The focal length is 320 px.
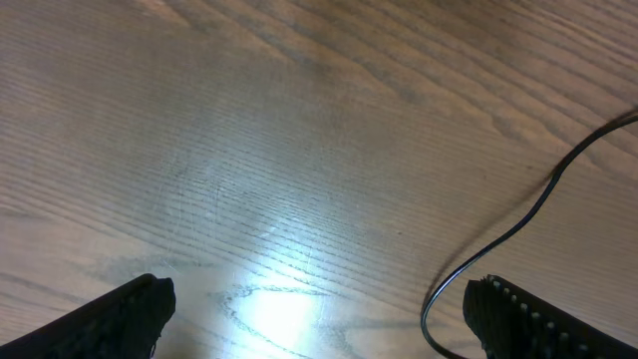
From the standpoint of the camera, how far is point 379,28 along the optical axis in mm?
237

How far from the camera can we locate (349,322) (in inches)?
12.01

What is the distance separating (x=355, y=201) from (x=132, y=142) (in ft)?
0.608

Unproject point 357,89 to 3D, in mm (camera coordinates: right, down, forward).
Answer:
(27, -70, 248)

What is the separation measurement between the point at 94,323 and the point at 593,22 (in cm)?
34.0

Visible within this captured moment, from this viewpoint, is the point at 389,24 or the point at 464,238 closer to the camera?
the point at 389,24

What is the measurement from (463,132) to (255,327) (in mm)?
254

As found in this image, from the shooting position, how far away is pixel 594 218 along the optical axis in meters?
0.284

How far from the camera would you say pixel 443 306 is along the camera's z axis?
0.997ft

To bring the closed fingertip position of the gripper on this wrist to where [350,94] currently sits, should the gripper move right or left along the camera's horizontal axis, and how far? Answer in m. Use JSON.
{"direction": "right", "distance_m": 0.023}

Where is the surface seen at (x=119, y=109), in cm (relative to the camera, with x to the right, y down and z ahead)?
(-15.6, -5.4, 24.7)

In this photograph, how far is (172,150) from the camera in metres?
0.256

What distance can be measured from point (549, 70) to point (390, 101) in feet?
0.413

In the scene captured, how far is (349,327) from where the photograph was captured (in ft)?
1.007

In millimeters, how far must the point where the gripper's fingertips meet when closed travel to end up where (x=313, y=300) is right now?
217

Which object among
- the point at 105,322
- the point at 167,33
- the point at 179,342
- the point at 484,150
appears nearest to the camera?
the point at 105,322

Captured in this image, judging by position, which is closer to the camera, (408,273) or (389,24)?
(389,24)

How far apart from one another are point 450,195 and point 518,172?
6.0 centimetres

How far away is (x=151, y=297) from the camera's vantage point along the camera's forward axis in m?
0.091

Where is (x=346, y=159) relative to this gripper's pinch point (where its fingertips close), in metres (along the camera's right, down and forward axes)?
(0.021, -0.051, 0.167)

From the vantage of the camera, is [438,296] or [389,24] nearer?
[389,24]

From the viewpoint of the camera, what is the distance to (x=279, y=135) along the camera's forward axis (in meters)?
0.256

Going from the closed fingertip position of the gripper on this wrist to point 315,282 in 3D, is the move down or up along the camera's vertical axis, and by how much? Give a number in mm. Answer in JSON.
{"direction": "down", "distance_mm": 59}

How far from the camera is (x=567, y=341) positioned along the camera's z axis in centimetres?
6.3

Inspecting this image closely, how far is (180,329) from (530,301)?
31.2 centimetres

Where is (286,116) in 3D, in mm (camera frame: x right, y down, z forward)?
(-27, -50, 252)

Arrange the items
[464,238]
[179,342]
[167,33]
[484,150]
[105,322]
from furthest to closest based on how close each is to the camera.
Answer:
[179,342]
[464,238]
[484,150]
[167,33]
[105,322]
